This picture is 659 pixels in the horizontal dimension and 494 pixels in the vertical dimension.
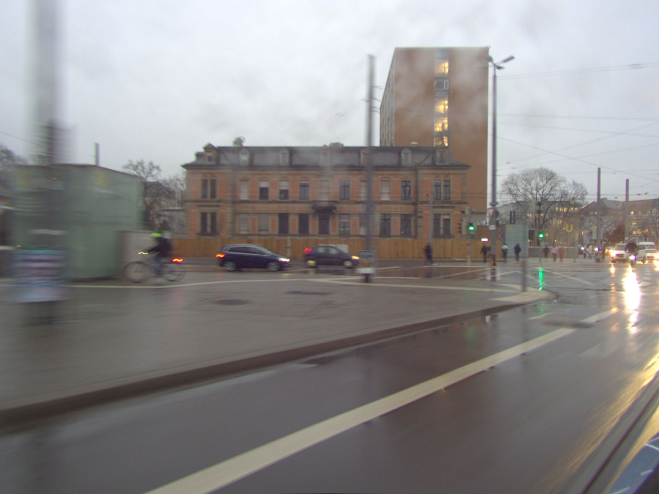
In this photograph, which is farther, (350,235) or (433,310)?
(350,235)

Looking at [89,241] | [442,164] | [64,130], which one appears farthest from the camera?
[442,164]

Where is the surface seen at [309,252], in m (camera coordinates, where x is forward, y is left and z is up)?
(27.71, 1.39, -0.40)

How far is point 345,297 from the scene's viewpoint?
1087 cm

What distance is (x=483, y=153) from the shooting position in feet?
256

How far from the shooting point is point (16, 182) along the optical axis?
15332 millimetres

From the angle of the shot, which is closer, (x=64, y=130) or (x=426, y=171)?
(x=64, y=130)

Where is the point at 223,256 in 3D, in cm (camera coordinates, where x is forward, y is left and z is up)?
(2495, 644, -54)

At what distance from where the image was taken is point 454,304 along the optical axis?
33.1 feet

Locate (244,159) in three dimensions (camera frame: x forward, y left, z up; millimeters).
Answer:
(58136, 12115, 11936)

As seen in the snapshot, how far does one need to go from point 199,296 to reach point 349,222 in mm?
42401

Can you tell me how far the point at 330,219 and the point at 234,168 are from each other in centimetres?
1384

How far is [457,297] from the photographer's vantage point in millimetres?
11491

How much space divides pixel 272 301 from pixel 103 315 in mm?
3601

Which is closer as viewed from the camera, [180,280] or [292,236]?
[180,280]

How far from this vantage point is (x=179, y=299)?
384 inches

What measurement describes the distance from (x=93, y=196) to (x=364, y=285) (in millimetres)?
10307

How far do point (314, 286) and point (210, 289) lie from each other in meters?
3.47

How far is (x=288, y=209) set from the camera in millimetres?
52158

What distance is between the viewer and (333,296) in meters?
11.0

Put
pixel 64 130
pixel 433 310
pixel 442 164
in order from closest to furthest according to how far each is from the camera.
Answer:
pixel 64 130 → pixel 433 310 → pixel 442 164

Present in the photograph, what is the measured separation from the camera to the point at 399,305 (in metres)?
9.68

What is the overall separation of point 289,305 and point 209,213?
4552 cm
